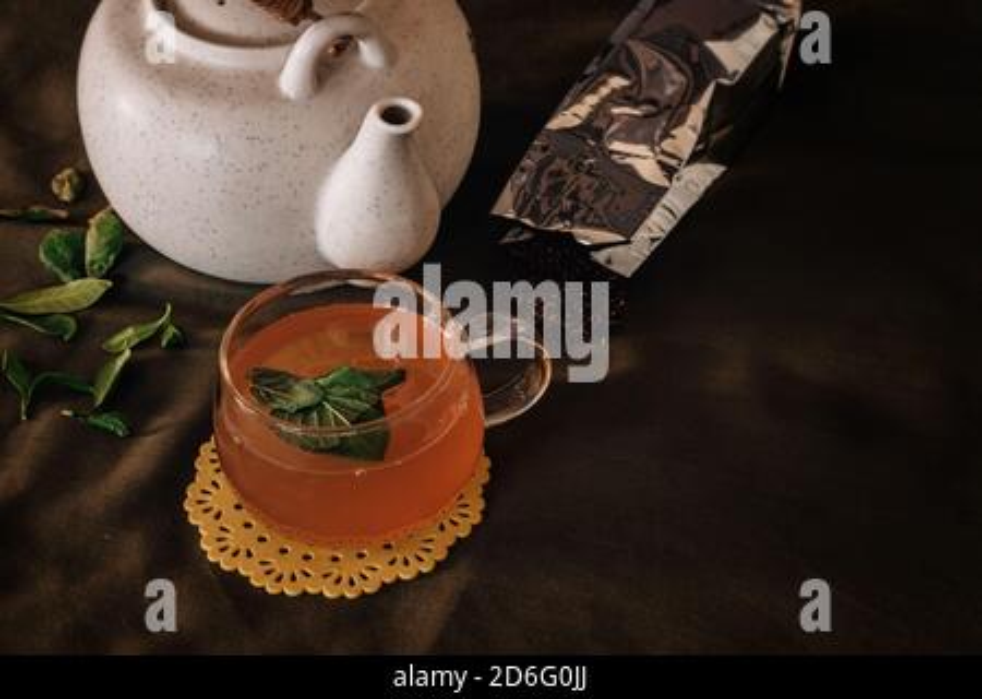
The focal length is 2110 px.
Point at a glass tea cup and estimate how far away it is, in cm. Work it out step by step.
Location: (376, 446)
Edge pixels: (214, 424), (546, 381)
Span in pixels = √((546 - 214)² + (424 - 381)²) = 335 px
Physical span ≈ 11.2 cm
Depth = focal length · physical span / span in pixels = 2110 · 11.2 / 335 = 70.5 cm
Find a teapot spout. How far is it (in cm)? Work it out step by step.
Location: (380, 195)
Edge pixels: (365, 269), (400, 99)
Span in pixels = √((400 - 365)² + (269 - 99)²) = 174 px
Physical span ≈ 6.2 cm
Depth = focal length · physical span / span in pixels = 2110 · 6.2 / 174 = 75.2 cm
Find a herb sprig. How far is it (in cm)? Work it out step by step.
Location: (328, 407)
Edge pixels: (252, 392), (380, 418)
Span in pixels = √((380 - 252)² + (418 - 392)²) = 131 px
Physical span ≈ 4.3 cm
Depth = focal length · physical span / span in pixels = 2110 · 4.3 / 131 = 69.3 cm
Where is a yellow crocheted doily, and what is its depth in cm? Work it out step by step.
Location: (313, 560)
Edge pixels: (199, 531), (465, 536)
Span in pixels = √((465 - 199)² + (536 - 531)²) = 266 px
Physical span ≈ 9.1 cm
Depth = focal length · physical span / span in pixels = 2110 · 9.1 / 266 = 72.2 cm
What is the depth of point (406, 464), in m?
0.693
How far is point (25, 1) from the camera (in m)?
0.940
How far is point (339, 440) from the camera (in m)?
0.680
